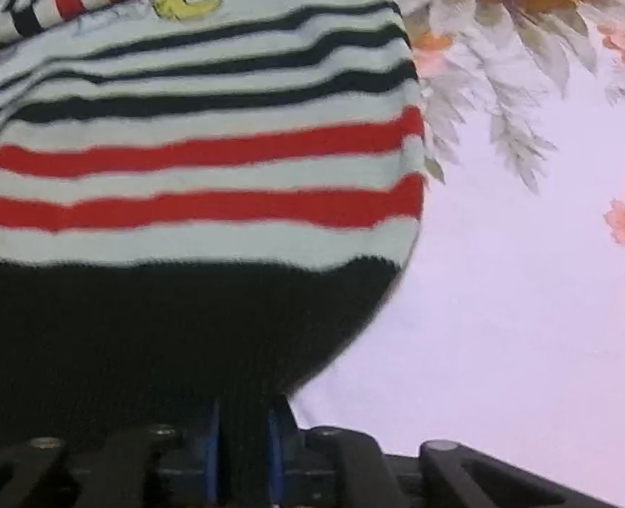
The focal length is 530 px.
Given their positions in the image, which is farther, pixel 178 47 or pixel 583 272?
pixel 178 47

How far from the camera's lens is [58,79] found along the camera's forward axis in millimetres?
255

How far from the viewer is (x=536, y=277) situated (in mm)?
168

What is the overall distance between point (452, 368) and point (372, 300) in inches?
1.31

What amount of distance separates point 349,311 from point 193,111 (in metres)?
0.12

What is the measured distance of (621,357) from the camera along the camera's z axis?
148mm

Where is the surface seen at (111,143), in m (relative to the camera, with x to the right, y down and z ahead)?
(-0.090, -0.051, 0.226)

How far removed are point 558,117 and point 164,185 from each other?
16.9cm

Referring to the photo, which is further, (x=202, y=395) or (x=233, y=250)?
(x=233, y=250)

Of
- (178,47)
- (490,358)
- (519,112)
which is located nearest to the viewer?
(490,358)

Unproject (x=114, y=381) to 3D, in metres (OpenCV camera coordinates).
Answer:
(-0.063, 0.041, 0.161)

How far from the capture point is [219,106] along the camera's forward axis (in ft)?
0.76

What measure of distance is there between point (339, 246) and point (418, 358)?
47mm

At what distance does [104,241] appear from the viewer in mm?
195

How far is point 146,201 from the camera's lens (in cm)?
20.4

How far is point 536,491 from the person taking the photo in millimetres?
75

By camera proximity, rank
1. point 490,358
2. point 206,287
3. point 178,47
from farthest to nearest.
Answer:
point 178,47
point 206,287
point 490,358

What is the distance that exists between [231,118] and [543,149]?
132 mm

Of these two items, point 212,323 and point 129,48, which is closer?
point 212,323

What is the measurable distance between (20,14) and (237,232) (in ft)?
0.96

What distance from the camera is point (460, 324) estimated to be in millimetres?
162

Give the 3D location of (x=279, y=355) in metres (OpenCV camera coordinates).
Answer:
(-0.010, 0.031, 0.161)

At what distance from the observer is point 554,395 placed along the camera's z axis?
14.5 centimetres
